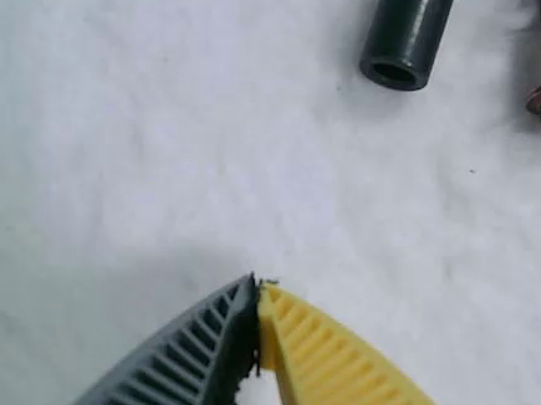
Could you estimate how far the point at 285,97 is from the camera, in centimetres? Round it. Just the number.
15
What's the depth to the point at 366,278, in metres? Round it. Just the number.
0.14
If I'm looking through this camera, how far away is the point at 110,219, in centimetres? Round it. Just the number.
15
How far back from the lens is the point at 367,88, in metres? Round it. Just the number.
0.15
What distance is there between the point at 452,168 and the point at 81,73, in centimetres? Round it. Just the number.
10
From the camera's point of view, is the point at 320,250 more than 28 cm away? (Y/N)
N
